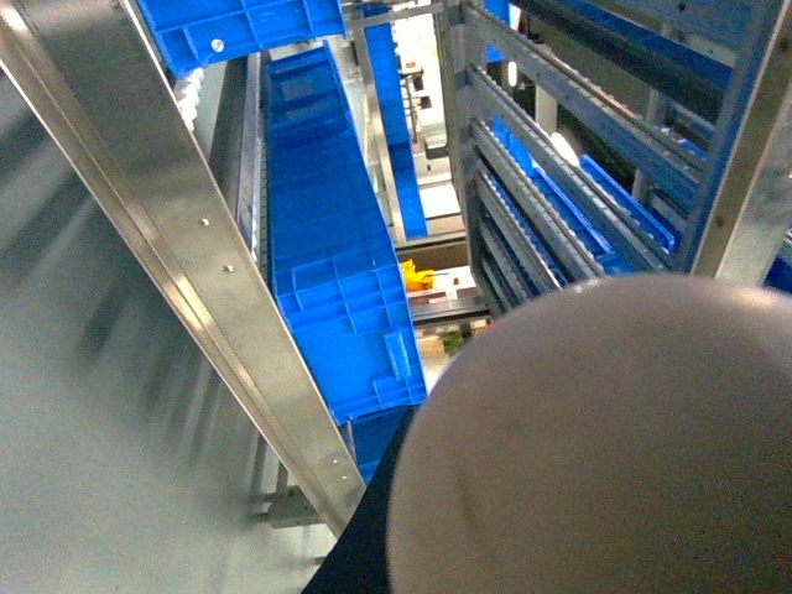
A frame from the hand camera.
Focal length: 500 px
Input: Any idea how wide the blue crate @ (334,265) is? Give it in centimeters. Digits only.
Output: 15.8
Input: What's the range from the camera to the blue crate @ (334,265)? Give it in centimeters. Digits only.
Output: 63.7
